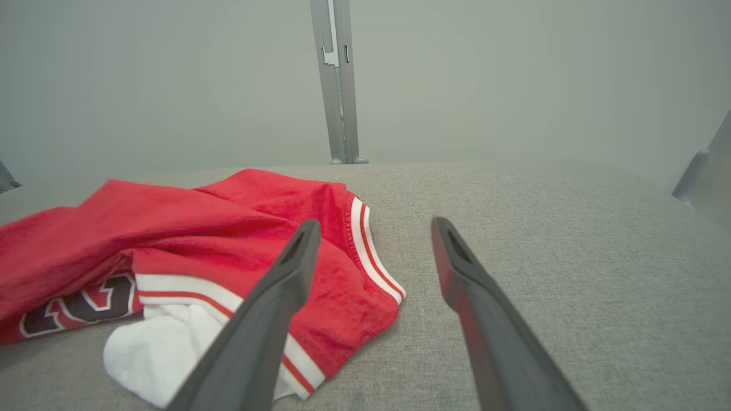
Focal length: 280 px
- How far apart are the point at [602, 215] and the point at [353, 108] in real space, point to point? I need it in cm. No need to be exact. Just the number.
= 53
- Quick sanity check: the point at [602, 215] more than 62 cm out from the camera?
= nope
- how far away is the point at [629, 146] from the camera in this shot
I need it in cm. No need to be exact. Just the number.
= 71
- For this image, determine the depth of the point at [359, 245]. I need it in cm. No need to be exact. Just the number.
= 23
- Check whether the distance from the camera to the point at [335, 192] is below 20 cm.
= nope
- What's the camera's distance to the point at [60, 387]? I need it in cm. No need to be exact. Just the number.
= 17
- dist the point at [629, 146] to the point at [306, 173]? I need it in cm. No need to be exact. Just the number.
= 84
